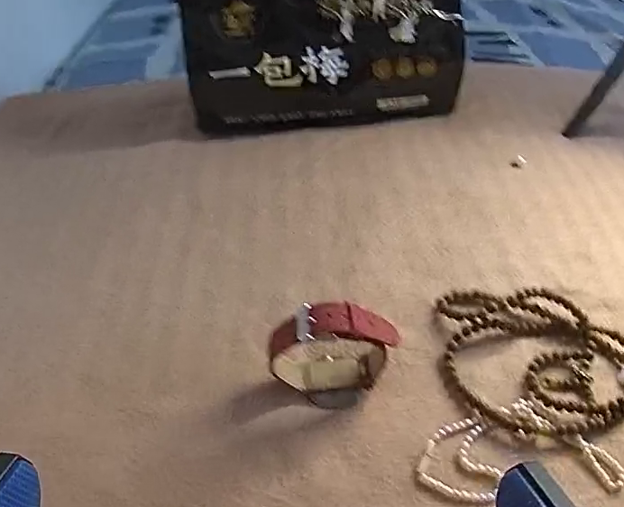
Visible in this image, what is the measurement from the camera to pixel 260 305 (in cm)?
32.2

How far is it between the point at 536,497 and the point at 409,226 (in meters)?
0.29

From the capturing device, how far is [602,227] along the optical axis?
370 mm

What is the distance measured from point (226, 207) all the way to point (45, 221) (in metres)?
0.14

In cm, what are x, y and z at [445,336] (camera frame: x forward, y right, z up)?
(30.3, 7.6, -4.6)

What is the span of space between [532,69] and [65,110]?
492 mm

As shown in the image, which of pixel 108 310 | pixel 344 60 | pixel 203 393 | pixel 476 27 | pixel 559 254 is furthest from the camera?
pixel 476 27

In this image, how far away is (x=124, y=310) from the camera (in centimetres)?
32.0

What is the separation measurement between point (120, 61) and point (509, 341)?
574mm

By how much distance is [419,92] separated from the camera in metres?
0.46

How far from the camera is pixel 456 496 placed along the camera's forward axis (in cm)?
23.3

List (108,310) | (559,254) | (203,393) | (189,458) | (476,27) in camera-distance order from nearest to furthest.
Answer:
(189,458)
(203,393)
(108,310)
(559,254)
(476,27)

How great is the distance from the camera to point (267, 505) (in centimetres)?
23.4

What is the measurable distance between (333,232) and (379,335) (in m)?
0.13

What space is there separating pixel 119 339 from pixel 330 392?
0.12 meters

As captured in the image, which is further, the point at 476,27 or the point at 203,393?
the point at 476,27

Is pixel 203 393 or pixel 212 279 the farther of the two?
pixel 212 279

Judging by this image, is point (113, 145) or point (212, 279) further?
point (113, 145)

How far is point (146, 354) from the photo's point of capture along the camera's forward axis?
0.30 meters

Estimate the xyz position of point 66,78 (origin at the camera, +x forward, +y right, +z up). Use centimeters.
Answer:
(63.0, -30.4, 22.9)

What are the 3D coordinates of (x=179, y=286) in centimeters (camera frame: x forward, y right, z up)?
(33.4, -8.1, -2.0)

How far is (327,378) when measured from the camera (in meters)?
0.28

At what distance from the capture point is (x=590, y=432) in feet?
0.83
